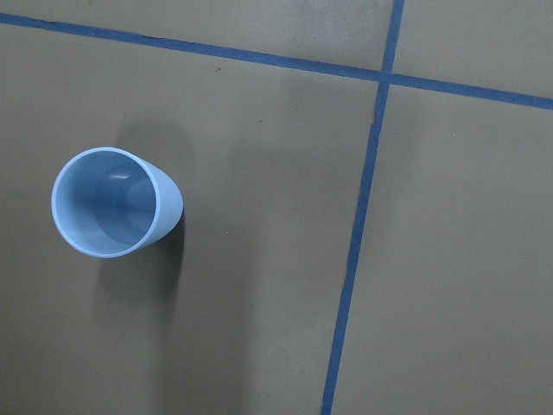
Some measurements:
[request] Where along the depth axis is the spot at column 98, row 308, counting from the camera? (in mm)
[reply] 387 mm.
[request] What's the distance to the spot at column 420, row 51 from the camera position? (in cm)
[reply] 38 cm.
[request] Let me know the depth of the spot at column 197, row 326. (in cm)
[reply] 38 cm.
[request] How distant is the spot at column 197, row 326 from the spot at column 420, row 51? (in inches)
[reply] 13 in.
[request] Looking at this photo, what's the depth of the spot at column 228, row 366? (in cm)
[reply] 38 cm.
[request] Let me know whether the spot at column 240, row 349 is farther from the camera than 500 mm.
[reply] No.
